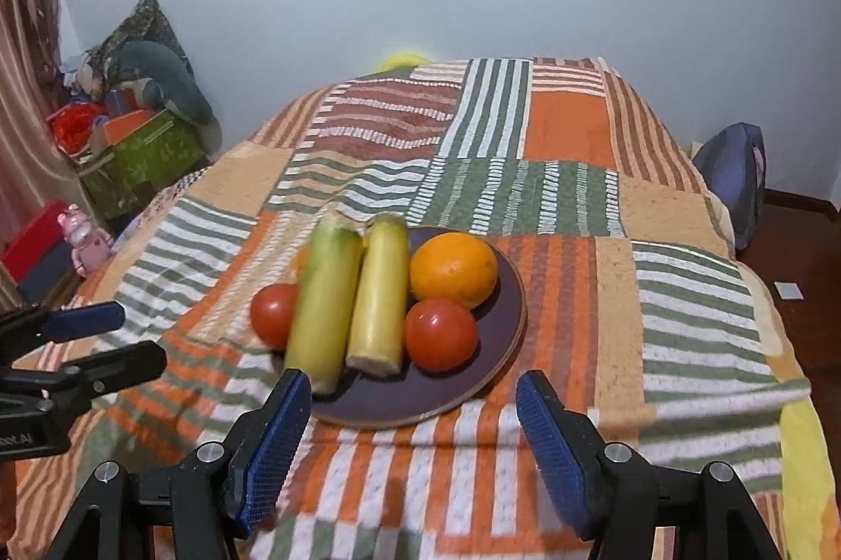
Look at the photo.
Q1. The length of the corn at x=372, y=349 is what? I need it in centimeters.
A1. approx. 11.3 centimeters

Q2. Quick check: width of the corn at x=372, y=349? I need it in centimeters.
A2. approx. 3.4 centimeters

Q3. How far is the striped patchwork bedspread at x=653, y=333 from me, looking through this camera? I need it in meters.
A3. approx. 0.231 meters

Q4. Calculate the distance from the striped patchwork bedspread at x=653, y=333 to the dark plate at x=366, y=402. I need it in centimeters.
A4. approx. 20.6 centimeters

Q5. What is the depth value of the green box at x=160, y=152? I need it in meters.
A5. approx. 1.241 meters

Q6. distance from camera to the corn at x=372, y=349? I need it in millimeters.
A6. approx. 233 millimeters

